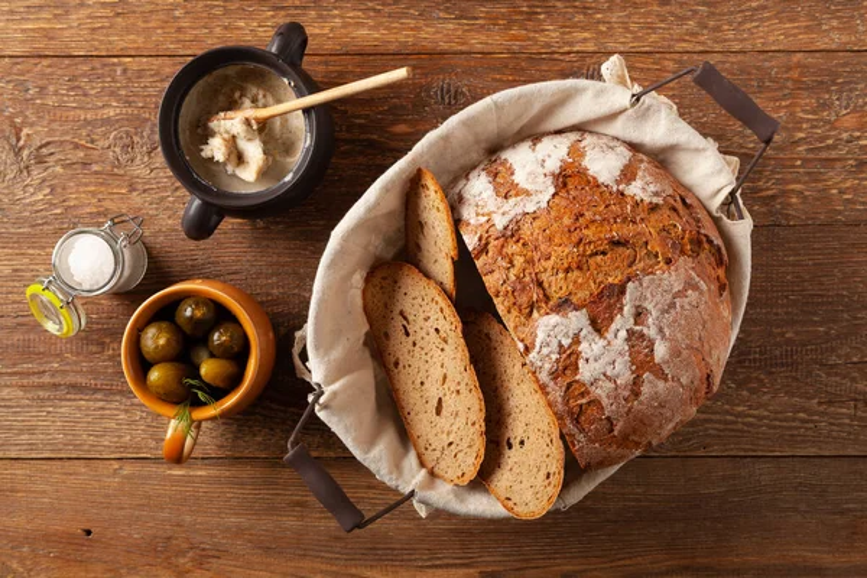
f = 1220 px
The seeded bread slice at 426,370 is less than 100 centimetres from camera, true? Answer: Yes.
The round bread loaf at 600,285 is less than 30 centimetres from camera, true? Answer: No.
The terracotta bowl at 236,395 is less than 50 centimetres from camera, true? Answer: No.
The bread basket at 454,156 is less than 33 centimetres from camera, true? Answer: No.
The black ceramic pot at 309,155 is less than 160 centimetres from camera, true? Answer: Yes.
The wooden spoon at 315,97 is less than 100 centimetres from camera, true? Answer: Yes.
